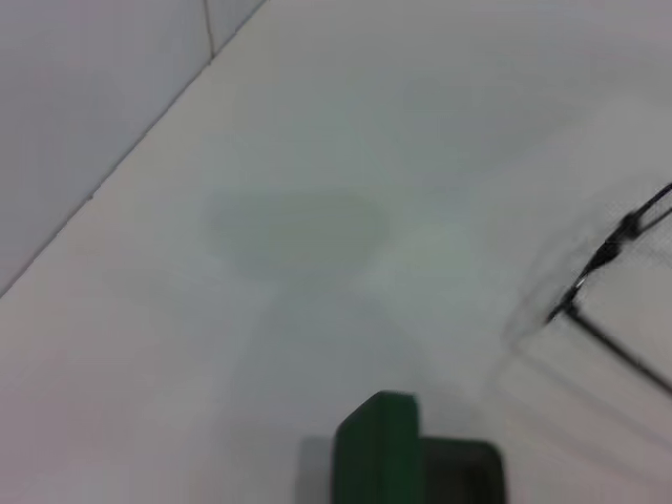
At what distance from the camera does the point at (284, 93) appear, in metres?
0.434 m, roughly.
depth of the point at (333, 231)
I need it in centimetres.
Depth: 37.8 cm.
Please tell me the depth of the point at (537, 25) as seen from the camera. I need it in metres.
0.485 m from the camera.
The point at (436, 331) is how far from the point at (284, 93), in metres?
0.195 m or so.
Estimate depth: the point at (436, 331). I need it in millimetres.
The depth is 347 mm.
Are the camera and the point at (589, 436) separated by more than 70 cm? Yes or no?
No.
